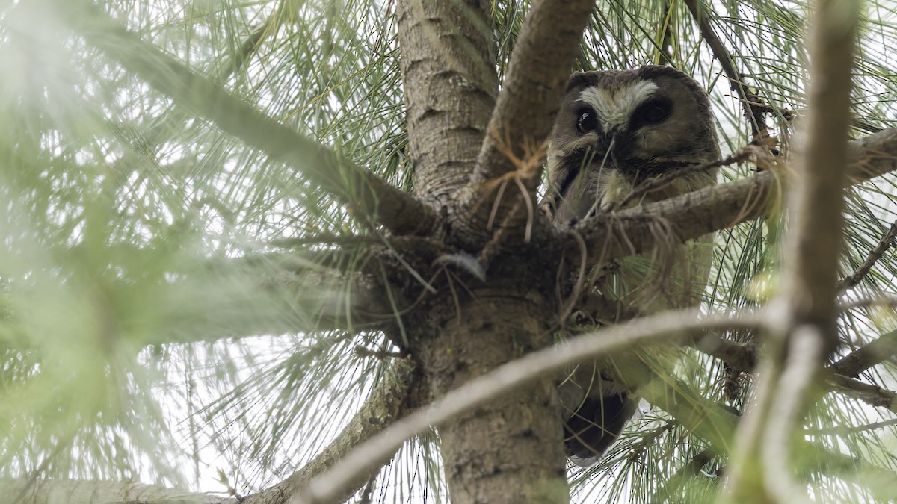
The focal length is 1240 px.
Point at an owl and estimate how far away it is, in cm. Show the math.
Location: (602, 179)
Edges: (597, 459), (643, 66)
Span in the image = sqrt((643 - 597)**2 + (459 - 66)**2) = 396 px
Physical span ~ 18.5 cm
Depth = focal length * physical span / span in the image = 1240 * 18.5 / 396 = 57.9 cm
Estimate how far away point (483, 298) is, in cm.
40.1
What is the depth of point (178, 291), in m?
0.36
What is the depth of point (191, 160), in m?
0.40
